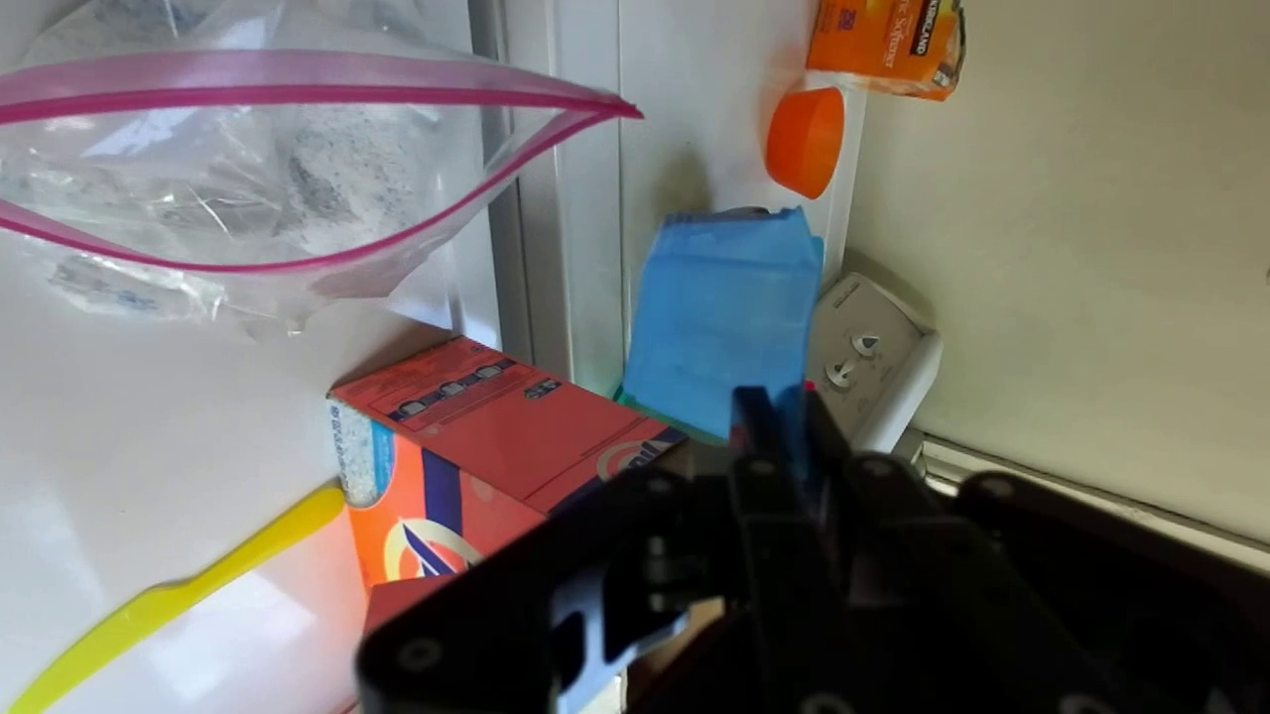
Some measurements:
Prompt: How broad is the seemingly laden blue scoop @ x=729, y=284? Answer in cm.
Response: Around 4.3 cm, I'd say.

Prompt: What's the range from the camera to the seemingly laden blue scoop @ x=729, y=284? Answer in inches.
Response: Around 7.0 in.

